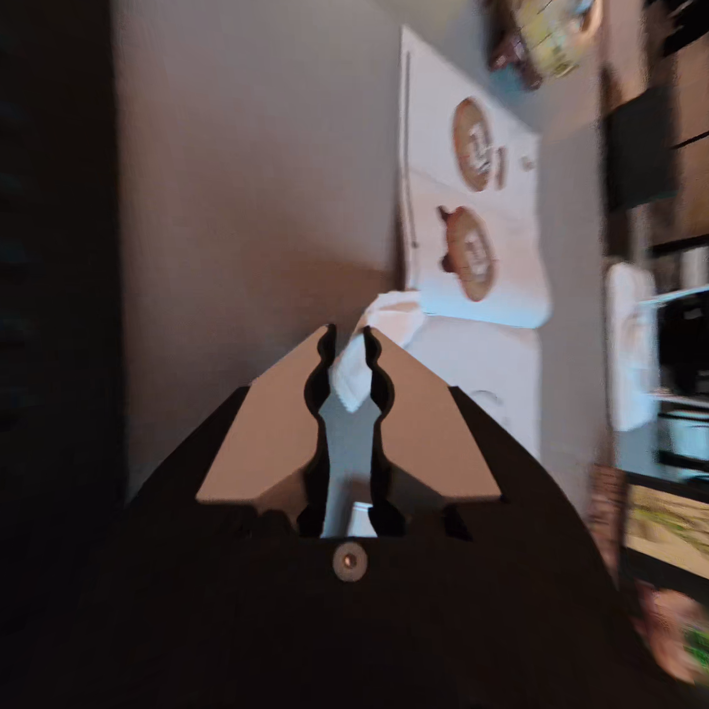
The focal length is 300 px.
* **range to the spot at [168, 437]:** 5.0 inches
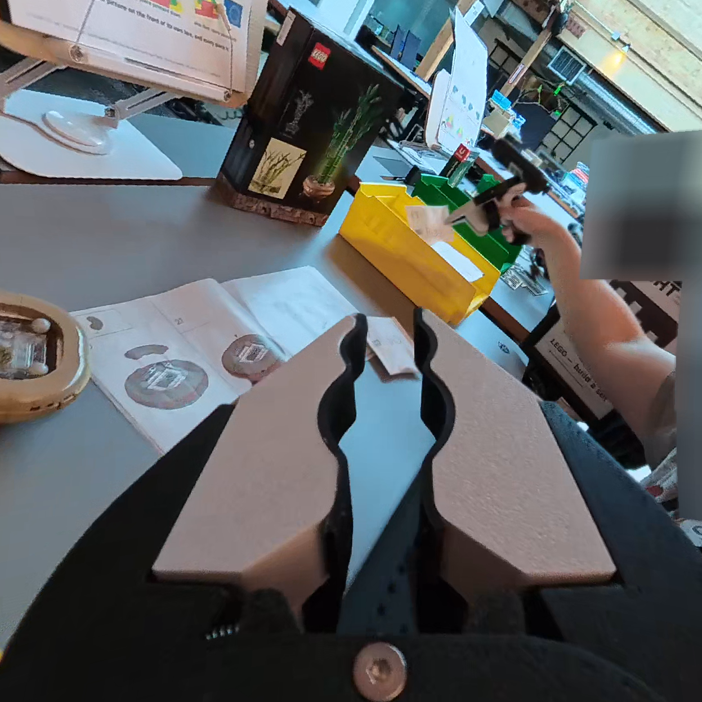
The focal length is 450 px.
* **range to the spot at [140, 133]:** 27.5 inches
